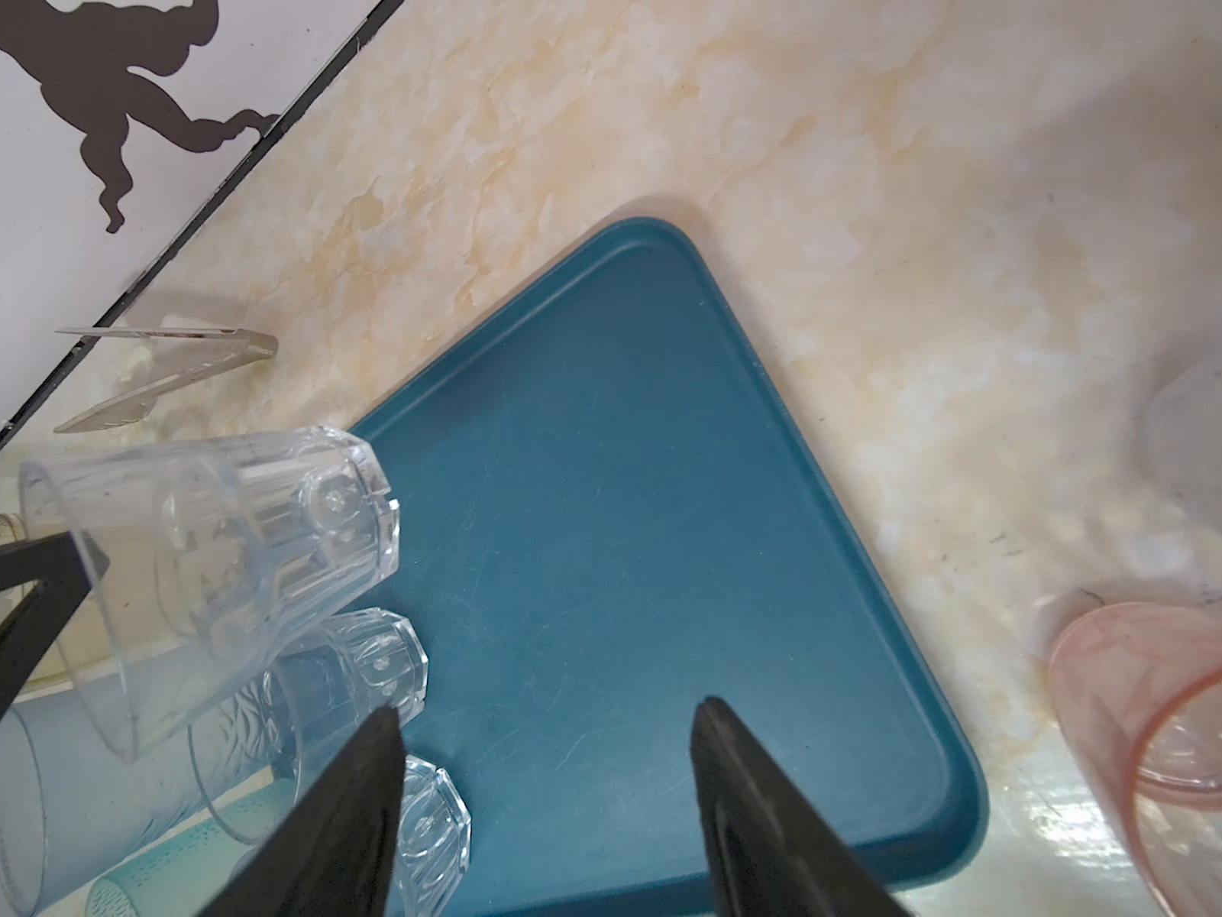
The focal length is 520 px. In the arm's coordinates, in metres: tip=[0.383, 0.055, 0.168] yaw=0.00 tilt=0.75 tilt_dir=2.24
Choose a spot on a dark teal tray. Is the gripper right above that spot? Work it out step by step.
Dark teal tray: pixel (636, 565)
Where the gripper would land: (712, 589)
Error right in the image ≈ -0.035 m
Error up in the image ≈ 0.008 m
Image right, in the arm's axes = (cos(yaw), sin(yaw)) = (cos(0.00), sin(0.00)) = (1.000, 0.000)
Image up, in the arm's axes = (-sin(yaw), cos(yaw)) = (0.000, 1.000)
Move = error right × image right + error up × image up = -0.035 × (1.000, 0.000) + 0.008 × (0.000, 1.000) = (-0.035, 0.008) m
New position = tip + move = (0.383, 0.055) + (-0.035, 0.008) = (0.348, 0.063) m
Length of the move = √((-0.035)² + 0.008²) = 0.036 m
Lined up (within 0.02 m)? 0.036 ≥ 0.02, so no
